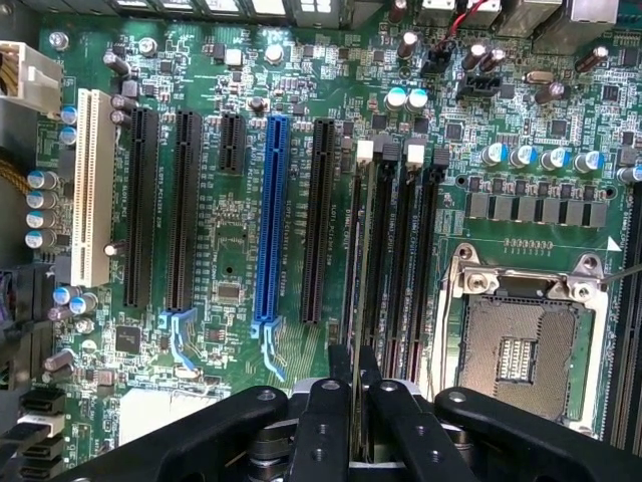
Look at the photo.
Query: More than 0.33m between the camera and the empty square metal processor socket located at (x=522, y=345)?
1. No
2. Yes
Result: 1
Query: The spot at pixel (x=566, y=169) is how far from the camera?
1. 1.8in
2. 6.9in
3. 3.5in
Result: 2
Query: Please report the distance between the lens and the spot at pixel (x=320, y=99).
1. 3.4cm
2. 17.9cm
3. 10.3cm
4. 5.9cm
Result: 2
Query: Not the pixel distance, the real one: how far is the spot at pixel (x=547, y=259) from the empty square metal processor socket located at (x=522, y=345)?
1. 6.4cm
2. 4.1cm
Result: 2
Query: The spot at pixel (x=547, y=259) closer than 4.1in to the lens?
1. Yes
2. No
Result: 2
